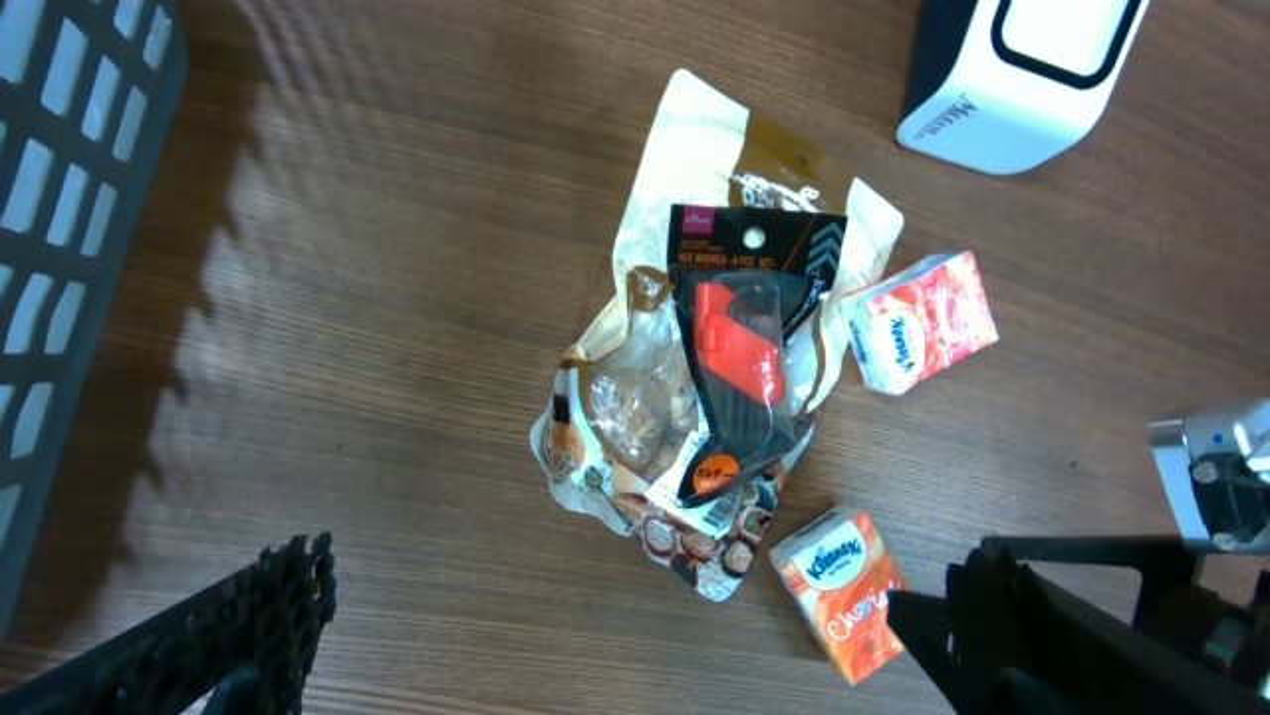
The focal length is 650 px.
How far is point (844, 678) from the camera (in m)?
0.320
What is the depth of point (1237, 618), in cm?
19.6
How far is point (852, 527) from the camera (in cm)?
31.7
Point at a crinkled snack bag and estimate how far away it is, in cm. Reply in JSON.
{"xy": [620, 435], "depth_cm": 28.8}
